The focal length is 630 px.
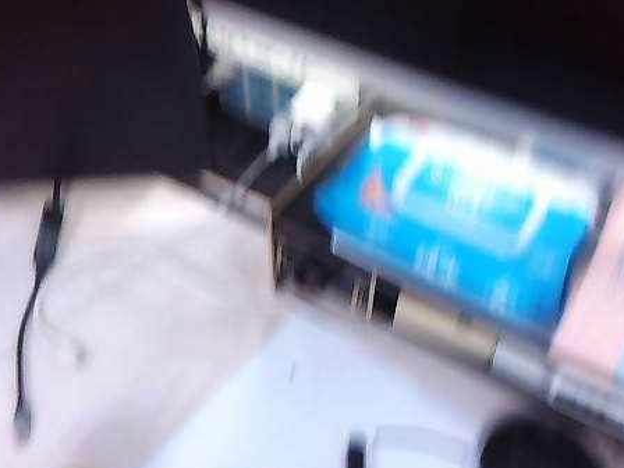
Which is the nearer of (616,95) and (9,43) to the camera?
(616,95)

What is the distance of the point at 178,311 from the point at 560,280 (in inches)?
14.02

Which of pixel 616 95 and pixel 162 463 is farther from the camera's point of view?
pixel 162 463

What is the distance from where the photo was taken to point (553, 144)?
431 mm

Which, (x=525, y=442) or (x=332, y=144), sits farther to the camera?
(x=332, y=144)

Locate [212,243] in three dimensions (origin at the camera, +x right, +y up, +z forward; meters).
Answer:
(-0.107, -0.010, 0.681)

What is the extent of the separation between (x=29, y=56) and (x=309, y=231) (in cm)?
27.7

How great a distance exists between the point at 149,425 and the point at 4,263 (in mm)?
248

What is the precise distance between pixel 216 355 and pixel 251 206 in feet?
0.609

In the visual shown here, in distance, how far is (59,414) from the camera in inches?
21.91

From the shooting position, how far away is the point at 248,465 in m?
0.527

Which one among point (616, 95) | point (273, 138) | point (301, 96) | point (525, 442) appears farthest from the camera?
point (273, 138)

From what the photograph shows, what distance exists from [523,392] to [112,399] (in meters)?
0.368

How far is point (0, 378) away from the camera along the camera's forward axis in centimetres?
57.8

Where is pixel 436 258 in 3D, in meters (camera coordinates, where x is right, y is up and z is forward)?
(0.096, -0.019, 0.483)

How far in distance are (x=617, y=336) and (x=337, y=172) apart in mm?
277

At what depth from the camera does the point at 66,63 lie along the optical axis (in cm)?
54.9

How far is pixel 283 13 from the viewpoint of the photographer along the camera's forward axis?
490 millimetres

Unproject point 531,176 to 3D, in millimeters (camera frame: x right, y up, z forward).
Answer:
(180, 47, 517)

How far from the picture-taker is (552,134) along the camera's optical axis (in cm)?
42.8

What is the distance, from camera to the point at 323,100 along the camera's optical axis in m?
0.699

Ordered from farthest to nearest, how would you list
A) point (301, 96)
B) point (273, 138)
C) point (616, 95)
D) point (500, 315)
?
1. point (273, 138)
2. point (301, 96)
3. point (500, 315)
4. point (616, 95)

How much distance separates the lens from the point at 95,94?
1.893ft
